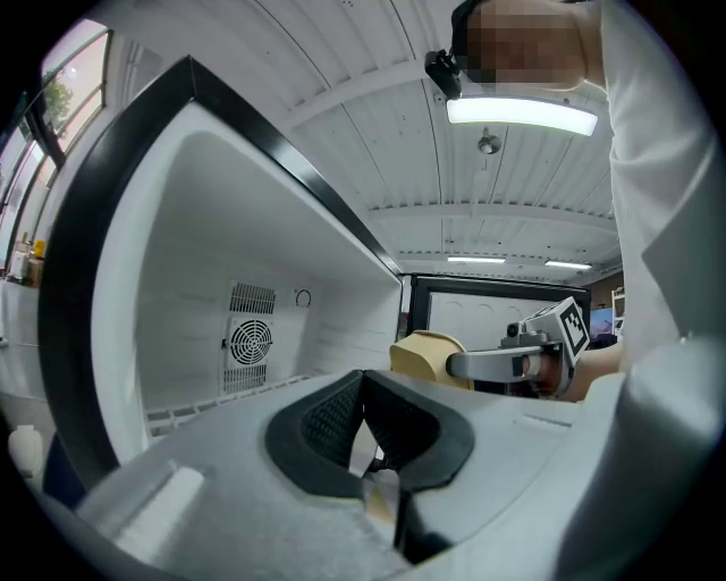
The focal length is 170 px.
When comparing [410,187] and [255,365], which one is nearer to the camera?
[255,365]

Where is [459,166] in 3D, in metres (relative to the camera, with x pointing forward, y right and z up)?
(1.617, 1.165, 1.443)

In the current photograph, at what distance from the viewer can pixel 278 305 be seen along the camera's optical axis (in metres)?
0.327

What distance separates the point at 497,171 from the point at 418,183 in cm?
103.7

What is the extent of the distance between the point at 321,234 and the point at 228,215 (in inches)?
3.23

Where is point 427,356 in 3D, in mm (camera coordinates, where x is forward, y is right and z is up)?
(169, 70, -75)

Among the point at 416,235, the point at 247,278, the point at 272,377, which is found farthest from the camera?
the point at 416,235

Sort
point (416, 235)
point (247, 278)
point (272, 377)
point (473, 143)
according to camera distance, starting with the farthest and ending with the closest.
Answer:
1. point (416, 235)
2. point (473, 143)
3. point (272, 377)
4. point (247, 278)

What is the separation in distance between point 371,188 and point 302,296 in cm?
252.0

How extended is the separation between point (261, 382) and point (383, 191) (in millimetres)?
2728

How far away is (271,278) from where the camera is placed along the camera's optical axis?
0.308 m

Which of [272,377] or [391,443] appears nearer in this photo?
[391,443]

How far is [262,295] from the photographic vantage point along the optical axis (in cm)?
29.2

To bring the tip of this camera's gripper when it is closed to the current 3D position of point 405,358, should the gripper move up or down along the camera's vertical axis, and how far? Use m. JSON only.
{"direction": "down", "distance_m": 0.032}

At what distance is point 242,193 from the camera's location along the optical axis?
0.088 metres

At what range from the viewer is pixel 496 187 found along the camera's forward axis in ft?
5.737

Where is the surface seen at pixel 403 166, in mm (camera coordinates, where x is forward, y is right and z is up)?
(1840, 515, 1512)

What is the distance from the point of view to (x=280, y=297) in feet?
1.088

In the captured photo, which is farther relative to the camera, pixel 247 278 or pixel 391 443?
pixel 247 278

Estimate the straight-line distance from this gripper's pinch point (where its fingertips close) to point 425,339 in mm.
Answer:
111

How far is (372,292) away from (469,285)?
0.201 m

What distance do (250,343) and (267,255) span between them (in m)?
0.160

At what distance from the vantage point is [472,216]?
2166 mm

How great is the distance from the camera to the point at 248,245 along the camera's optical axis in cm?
19.0

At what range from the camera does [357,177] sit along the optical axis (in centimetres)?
216.7

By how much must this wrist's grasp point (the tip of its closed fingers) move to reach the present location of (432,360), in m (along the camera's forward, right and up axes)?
(0.055, 0.067, -0.023)

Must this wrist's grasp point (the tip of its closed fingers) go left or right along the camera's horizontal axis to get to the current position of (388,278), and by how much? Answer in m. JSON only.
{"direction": "right", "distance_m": 0.042}
